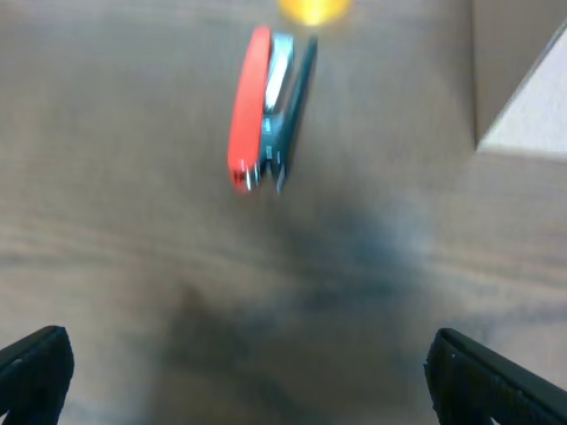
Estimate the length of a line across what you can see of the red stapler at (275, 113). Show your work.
Physical span: about 3.7 cm
Endpoints: (234, 104), (299, 119)
Span in the image = sqrt((299 - 234)^2 + (119 - 104)^2) = 67 px
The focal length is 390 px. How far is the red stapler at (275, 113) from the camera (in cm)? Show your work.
Depth = focal length * physical span / span in the image = 390 * 3.7 / 67 = 21.5 cm
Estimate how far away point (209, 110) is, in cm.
23.2
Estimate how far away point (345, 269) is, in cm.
17.9
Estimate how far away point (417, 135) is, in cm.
20.9
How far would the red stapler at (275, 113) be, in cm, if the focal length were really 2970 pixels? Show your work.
Depth = focal length * physical span / span in the image = 2970 * 3.7 / 67 = 164.0 cm
